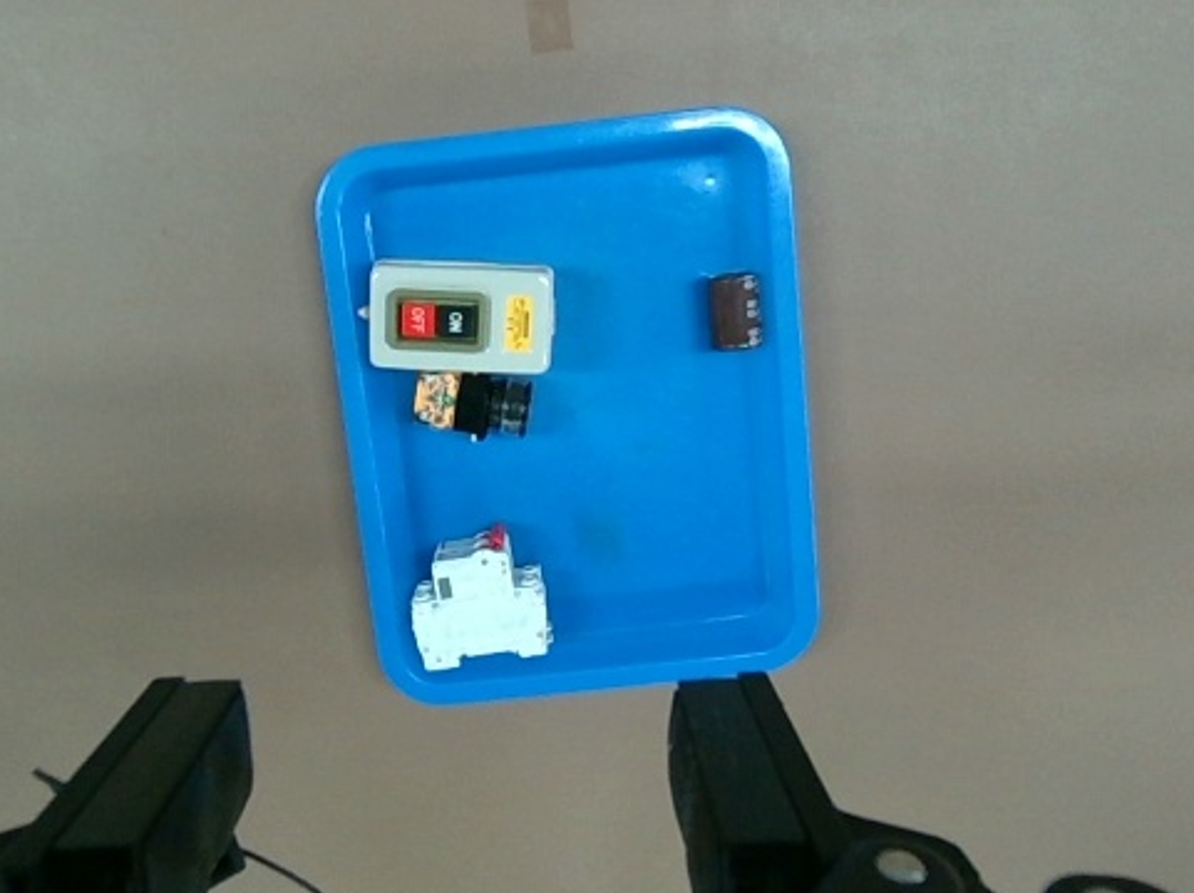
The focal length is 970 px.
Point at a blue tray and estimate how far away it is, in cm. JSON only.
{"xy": [654, 489], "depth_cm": 58.6}
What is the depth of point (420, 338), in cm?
51.6
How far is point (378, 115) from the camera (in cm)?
55.1
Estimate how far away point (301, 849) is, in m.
0.629
